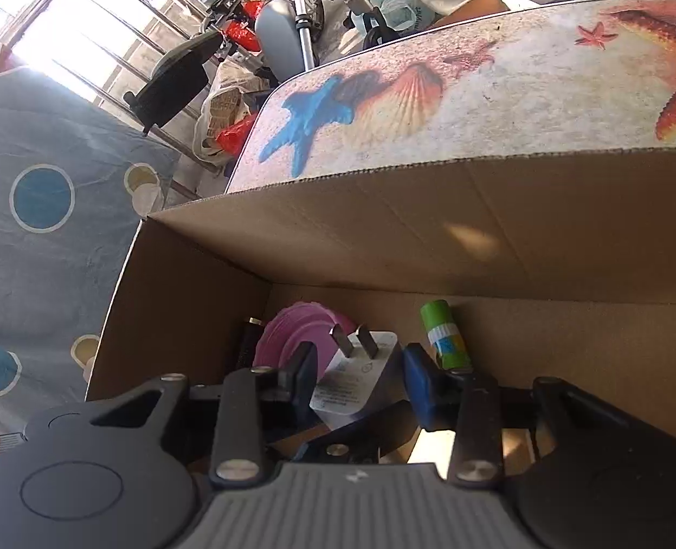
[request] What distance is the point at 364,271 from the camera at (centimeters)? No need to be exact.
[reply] Roughly 21 centimeters.
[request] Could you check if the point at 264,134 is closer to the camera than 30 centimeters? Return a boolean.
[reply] False
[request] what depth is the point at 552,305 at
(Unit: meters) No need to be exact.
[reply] Roughly 0.18 meters.
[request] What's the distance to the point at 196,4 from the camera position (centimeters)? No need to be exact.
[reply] Roughly 144 centimeters.
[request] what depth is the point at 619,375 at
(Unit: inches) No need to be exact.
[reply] Roughly 6 inches.
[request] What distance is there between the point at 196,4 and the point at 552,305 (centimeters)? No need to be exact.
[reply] Roughly 190 centimeters.
